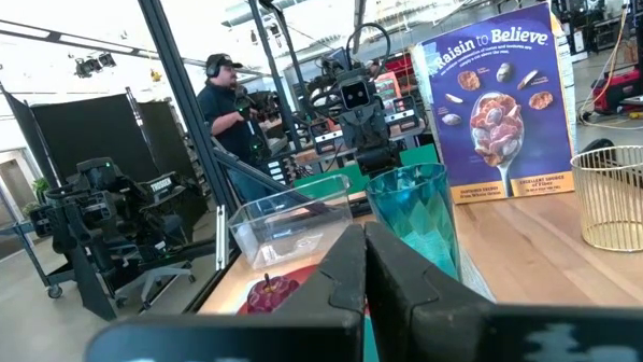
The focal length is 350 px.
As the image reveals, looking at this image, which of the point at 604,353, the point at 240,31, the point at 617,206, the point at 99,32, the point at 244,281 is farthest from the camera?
the point at 240,31

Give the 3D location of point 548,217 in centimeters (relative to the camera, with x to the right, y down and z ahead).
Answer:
(33.9, 5.4, 51.2)

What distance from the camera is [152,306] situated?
113.48 inches

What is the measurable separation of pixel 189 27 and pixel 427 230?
191.45 inches

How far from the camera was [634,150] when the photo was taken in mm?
409

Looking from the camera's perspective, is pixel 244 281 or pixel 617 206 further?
pixel 244 281

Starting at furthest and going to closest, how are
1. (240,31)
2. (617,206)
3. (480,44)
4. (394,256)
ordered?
(240,31) > (480,44) > (617,206) > (394,256)

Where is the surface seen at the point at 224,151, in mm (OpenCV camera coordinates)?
(-222, -68, 796)

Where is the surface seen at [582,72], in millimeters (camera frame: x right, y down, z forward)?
(3438, -1423, 4518)

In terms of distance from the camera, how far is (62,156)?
287.4 cm

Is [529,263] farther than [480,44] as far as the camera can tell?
No

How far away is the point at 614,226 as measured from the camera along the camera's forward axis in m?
0.41

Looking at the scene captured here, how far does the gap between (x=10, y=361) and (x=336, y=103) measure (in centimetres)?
344.1

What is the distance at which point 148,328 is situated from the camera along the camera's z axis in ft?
0.11

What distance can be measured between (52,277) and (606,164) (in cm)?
471.5

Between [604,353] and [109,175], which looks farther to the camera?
[109,175]

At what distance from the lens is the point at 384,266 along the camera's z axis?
0.08m

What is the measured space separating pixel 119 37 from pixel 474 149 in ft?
15.81

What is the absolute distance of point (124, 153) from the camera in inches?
130.50

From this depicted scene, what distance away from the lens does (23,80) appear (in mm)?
3500

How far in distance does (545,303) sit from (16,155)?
4.77 meters

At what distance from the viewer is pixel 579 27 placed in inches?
168.53

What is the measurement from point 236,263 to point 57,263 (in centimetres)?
432.6
